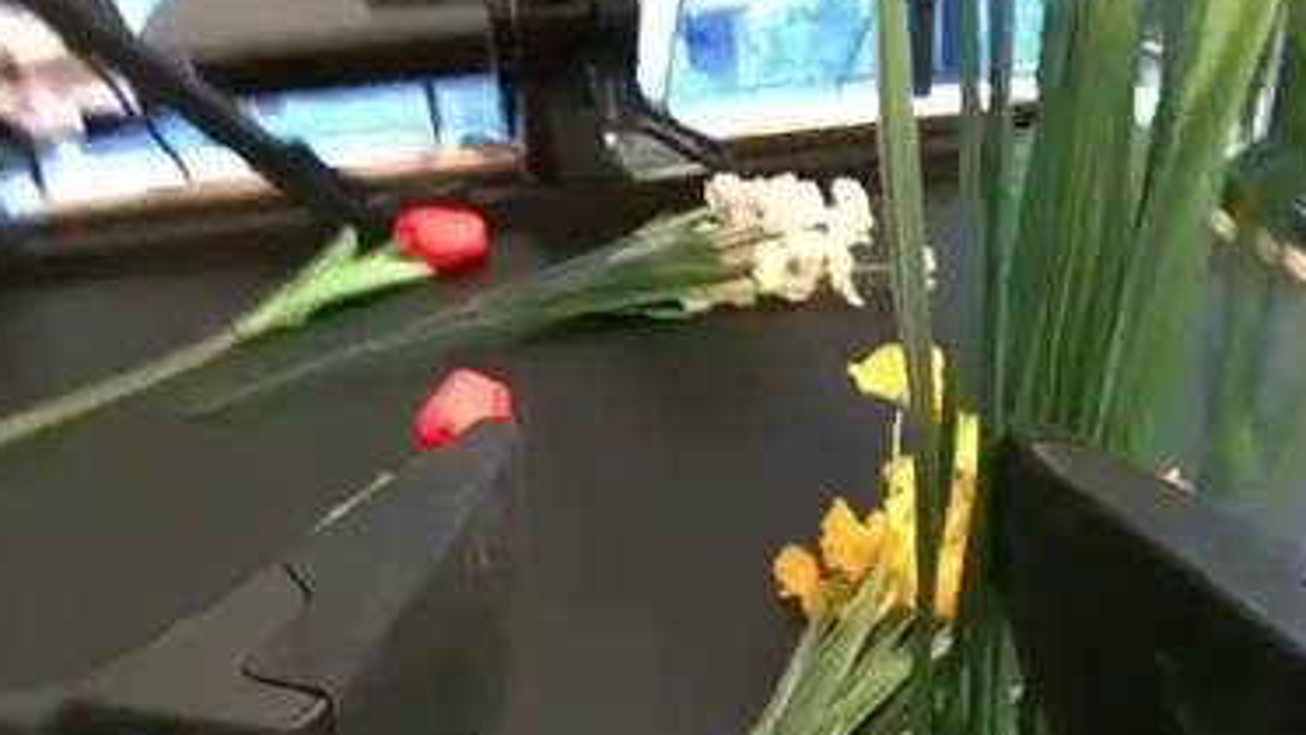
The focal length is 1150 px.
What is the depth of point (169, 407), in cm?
51.2
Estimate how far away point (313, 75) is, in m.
0.995
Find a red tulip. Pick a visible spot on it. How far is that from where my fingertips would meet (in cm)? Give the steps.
Where the fingertips would meet: pixel (785, 467), depth ≈ 10.9 cm
Red tulip: pixel (435, 229), depth ≈ 63.9 cm
Forward = object depth - fingertip depth = 63.9 - 10.9 = 53.0 cm
Right of the fingertips ≈ -14.4 cm
Down from the fingertips ≈ -4.3 cm
Total distance = √(forward² + right² + down²) = √(53.0² + (-14.4)² + (-4.3)²) = 55.1 cm
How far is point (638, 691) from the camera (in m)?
0.340
